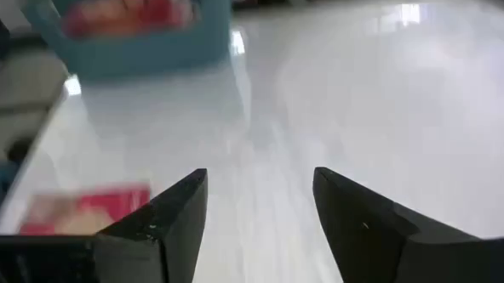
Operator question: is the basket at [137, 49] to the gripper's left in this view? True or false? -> true
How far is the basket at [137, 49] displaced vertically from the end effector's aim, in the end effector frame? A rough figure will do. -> 3 centimetres up
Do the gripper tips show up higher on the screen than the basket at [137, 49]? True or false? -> false
